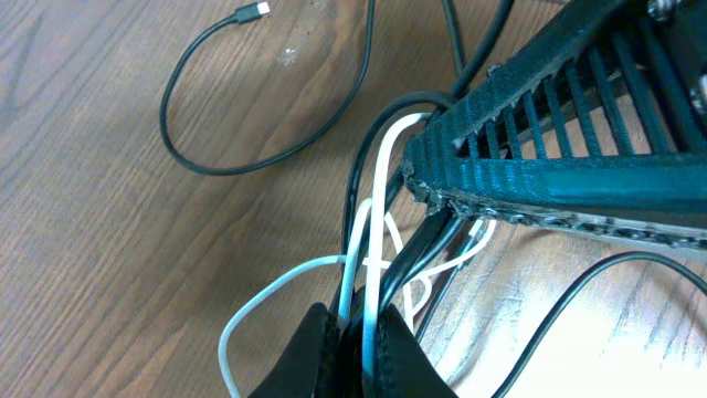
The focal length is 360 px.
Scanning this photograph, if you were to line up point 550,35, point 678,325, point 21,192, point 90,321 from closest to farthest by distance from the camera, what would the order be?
point 550,35, point 678,325, point 90,321, point 21,192

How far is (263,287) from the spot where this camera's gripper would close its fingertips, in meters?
0.167

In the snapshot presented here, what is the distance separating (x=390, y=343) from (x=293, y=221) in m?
0.191

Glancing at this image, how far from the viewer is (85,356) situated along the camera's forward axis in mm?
253

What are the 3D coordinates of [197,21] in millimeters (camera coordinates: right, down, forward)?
(-137, -152, 306)

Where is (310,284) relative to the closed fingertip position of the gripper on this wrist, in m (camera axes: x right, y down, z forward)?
(-0.030, 0.025, 0.149)

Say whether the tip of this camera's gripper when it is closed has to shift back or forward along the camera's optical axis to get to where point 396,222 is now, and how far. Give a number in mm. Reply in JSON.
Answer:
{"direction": "forward", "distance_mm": 151}

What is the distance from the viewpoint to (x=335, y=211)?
25.3 cm

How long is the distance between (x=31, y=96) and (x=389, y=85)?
312mm

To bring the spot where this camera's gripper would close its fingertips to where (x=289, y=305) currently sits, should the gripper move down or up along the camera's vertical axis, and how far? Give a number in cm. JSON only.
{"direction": "down", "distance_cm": 3.9}

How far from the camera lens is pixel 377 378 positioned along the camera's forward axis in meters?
0.071

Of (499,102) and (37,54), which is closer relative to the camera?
(499,102)

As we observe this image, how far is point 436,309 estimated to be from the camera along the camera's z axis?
0.231 meters

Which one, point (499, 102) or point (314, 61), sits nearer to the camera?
point (499, 102)

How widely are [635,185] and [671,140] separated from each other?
1.2 cm

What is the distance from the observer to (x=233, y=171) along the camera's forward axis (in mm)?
269

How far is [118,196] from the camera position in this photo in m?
0.278

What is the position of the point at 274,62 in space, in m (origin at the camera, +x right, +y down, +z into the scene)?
(-0.066, -0.109, 0.286)

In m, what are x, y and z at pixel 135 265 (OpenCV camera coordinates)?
(-0.164, 0.050, 0.263)

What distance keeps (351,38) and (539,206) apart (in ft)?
0.817

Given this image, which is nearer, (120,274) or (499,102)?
(499,102)

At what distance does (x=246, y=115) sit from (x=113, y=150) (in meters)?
0.115

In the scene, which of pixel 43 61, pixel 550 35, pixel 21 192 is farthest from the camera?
pixel 43 61

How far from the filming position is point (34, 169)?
11.56 inches

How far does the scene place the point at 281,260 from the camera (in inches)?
9.86

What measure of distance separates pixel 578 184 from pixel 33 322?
356 millimetres

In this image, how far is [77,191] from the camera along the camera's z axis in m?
0.283
